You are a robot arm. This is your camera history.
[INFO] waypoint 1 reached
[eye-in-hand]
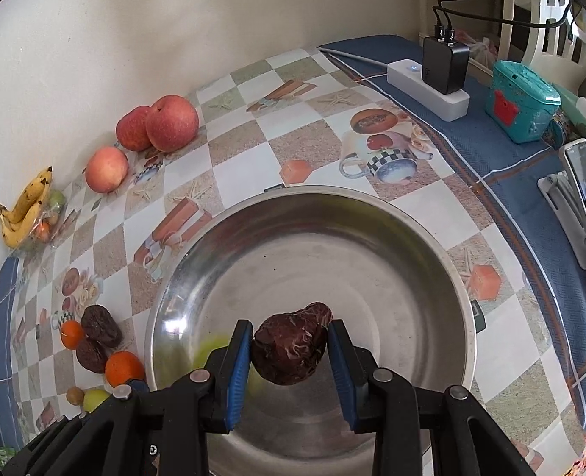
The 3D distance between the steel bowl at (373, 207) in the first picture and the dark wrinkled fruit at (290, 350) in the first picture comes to 12.0 cm.
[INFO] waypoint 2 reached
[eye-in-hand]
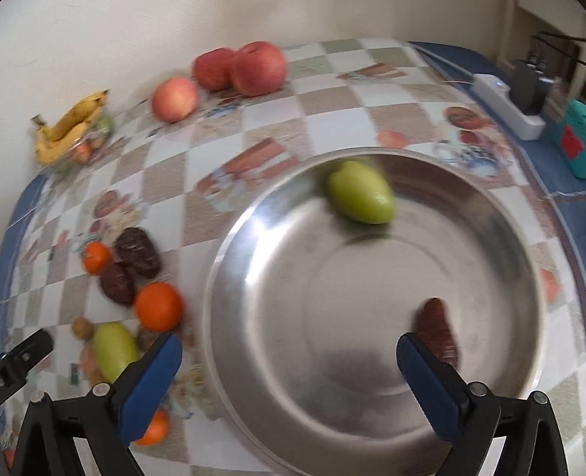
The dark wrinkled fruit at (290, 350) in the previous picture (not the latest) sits 10.5 cm from the camera.
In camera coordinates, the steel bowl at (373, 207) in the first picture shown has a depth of 18.2 cm.
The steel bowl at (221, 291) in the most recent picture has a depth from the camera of 16.4 cm.
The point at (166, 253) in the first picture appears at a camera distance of 24.2 cm.
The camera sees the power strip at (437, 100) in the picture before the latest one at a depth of 24.4 cm.
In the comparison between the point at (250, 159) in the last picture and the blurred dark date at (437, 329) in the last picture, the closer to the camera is the blurred dark date at (437, 329) in the last picture.
